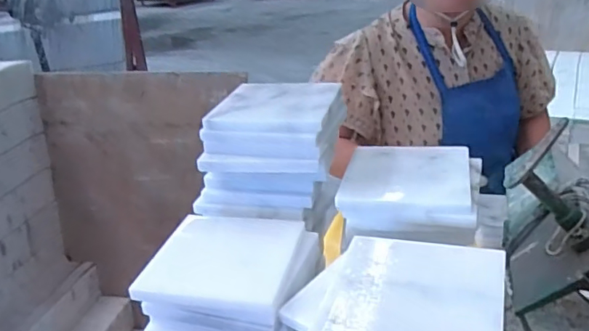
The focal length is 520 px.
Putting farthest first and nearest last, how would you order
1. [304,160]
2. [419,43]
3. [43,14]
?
1. [43,14]
2. [419,43]
3. [304,160]

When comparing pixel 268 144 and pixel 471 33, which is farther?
pixel 471 33

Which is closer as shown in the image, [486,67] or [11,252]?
[486,67]

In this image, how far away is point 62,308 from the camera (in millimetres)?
1477

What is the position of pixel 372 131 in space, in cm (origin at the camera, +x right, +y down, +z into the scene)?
(15.6, -6.7, 103.9)

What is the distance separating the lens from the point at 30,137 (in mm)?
1518

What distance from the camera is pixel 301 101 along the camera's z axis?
448 millimetres

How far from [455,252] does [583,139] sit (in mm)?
1853

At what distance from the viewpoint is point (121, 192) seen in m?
1.529

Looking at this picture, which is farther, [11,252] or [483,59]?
[11,252]

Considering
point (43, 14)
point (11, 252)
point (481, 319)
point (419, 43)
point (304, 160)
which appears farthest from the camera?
point (43, 14)

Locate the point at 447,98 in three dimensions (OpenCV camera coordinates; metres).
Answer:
(0.295, -0.130, 1.003)

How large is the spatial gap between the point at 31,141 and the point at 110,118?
250mm

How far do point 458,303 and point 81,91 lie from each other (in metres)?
1.456

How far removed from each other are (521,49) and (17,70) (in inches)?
52.19

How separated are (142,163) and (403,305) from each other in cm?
129.5

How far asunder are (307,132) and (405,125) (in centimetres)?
64.8

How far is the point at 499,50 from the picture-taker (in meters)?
1.037

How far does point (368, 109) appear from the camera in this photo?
1.024m

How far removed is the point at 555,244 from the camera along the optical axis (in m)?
0.600

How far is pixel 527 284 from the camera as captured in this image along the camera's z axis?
0.611m

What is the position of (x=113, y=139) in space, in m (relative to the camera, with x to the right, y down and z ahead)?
(-0.522, -0.074, 1.499)

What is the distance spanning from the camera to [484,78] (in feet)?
3.305
